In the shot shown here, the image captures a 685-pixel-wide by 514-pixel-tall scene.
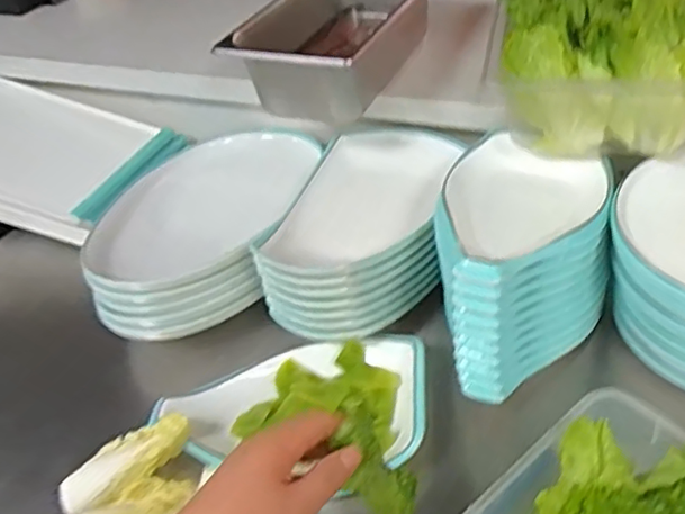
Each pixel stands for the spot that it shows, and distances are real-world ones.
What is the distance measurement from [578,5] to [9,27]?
3.369ft

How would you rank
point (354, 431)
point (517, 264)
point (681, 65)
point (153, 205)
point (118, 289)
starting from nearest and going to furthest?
1. point (354, 431)
2. point (517, 264)
3. point (681, 65)
4. point (118, 289)
5. point (153, 205)

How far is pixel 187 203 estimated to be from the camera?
36.70 inches

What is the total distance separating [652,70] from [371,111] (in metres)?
0.349

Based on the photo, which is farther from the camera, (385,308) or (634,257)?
(385,308)

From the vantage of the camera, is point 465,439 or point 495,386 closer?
point 495,386

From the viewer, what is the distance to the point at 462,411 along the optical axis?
72.9 cm

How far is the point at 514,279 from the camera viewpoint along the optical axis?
22.83 inches

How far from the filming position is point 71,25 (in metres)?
1.323

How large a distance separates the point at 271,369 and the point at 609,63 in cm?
49.6

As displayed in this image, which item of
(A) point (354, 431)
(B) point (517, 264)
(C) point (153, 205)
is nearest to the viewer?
(A) point (354, 431)

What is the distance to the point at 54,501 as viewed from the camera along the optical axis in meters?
0.702

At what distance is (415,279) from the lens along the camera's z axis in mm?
753

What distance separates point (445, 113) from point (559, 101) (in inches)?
8.77

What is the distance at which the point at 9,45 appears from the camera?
4.306 feet

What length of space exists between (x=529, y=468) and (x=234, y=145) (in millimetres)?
645

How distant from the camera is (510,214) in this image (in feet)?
2.389

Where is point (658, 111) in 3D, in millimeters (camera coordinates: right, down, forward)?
(332, -153, 655)

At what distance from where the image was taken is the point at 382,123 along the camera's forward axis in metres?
0.869

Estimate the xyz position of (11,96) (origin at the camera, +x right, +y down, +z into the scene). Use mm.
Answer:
(-468, -239, 1093)

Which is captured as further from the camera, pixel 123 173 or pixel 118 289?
pixel 123 173

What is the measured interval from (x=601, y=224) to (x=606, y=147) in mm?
106

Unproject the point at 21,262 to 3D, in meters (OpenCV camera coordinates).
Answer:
(-0.416, 0.003, 1.017)
